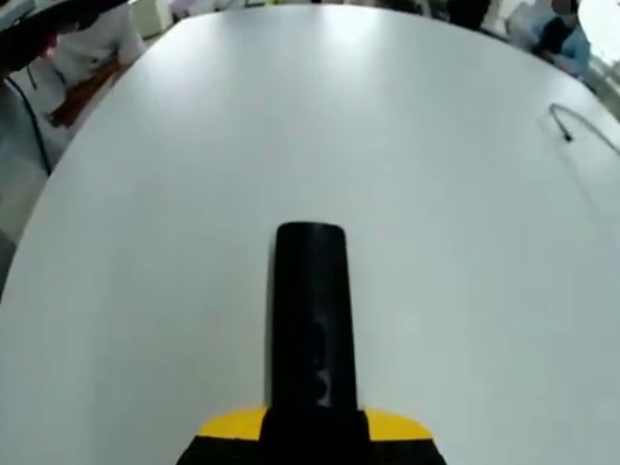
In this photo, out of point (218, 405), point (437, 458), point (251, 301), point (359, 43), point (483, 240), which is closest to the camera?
point (437, 458)

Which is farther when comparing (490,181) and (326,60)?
(326,60)

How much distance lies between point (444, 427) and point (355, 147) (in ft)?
0.633

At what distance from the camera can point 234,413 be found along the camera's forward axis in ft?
0.288

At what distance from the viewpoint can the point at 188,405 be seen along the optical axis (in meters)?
0.114

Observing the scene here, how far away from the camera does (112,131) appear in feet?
0.783

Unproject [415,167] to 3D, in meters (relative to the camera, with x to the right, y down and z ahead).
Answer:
(0.077, -0.050, 0.202)

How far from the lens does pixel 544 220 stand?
182mm

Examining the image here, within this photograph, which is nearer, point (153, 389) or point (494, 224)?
point (153, 389)

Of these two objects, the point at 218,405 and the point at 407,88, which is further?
the point at 407,88

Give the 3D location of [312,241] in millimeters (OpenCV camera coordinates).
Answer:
(1, 4, 141)

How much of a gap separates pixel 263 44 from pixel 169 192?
0.286 m

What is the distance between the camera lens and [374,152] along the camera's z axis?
0.209m

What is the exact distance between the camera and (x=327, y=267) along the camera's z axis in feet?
0.440

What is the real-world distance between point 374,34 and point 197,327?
0.474m

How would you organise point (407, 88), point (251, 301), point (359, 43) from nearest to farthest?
1. point (251, 301)
2. point (407, 88)
3. point (359, 43)

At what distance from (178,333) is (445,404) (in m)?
0.144

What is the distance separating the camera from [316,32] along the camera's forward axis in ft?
1.233

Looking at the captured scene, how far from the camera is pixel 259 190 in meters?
0.186

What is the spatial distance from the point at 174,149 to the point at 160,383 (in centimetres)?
17.6

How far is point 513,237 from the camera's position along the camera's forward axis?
0.561 ft

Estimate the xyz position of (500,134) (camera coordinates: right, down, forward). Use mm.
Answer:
(194, -109, 241)

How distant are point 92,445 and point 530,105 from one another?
1.895ft
